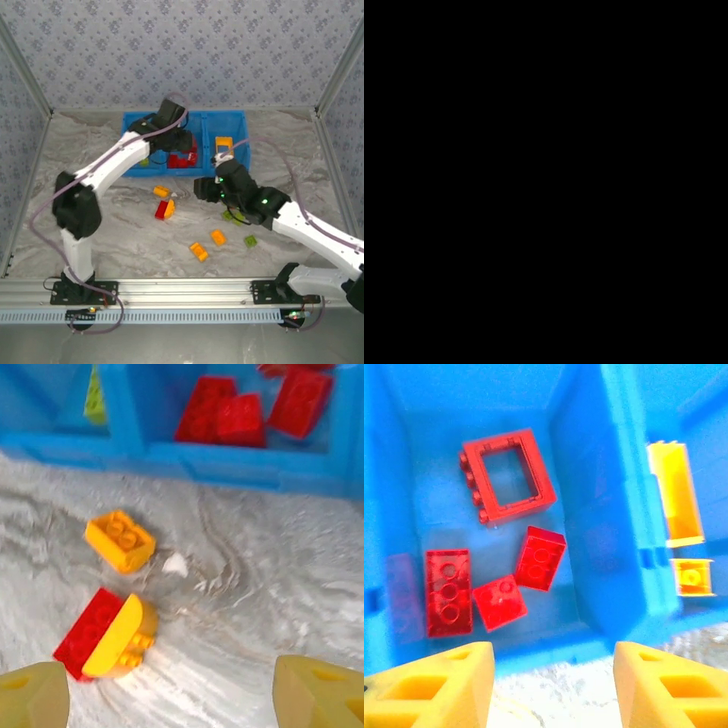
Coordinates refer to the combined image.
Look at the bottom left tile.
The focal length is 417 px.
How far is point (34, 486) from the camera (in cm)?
41.3
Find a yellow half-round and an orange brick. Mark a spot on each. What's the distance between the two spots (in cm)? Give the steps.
Yellow half-round: pixel (122, 638), depth ≈ 28.6 cm
Orange brick: pixel (120, 541), depth ≈ 32.0 cm
Difference in the image plane ≈ 6.5 cm
Depth difference = 32.0 - 28.6 = 3.4 cm
Total distance = √(difference in the image plane² + depth difference²) = √(6.5² + 3.4²) = 7.3 cm
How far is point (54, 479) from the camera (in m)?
0.41
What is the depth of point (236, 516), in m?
0.32
